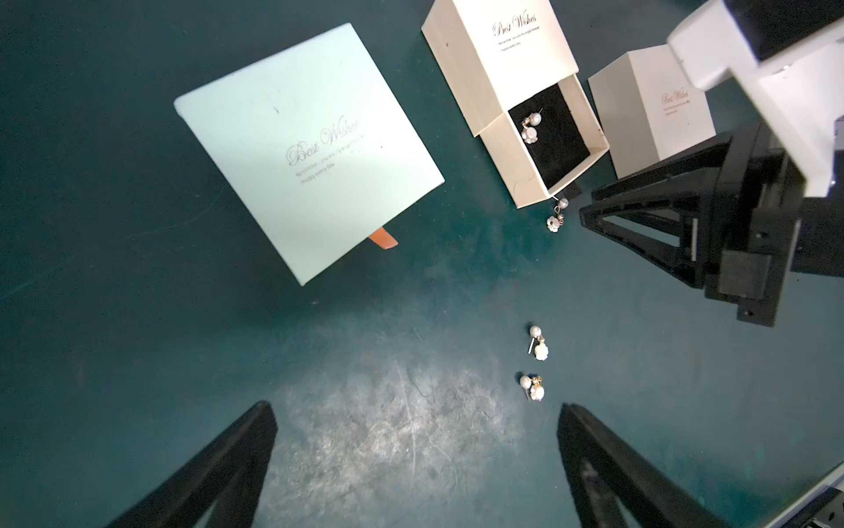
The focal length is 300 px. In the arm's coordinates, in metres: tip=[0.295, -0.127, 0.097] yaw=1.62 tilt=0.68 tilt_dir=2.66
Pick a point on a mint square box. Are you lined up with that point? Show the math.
Mint square box: at (305, 151)
Going straight down, the gripper lands at: (364, 364)
Gap right in the image ~ -0.037 m
Gap up in the image ~ 0.100 m
Image right, in the arm's axes = (cos(yaw), sin(yaw)) = (cos(1.62), sin(1.62)) = (-0.049, 0.999)
Image up, in the arm's axes = (-sin(yaw), cos(yaw)) = (-0.999, -0.049)
Move = gap right * image right + gap up * image up = -0.037 * (-0.049, 0.999) + 0.100 * (-0.999, -0.049) = (-0.098, -0.042) m
Target = tip + move = (0.295, -0.127) + (-0.098, -0.042) = (0.197, -0.169) m
Distance to move = sqrt((-0.098)**2 + (-0.042)**2) = 0.107 m
Lined up (within 0.02 m)? 0.107 >= 0.02, so no
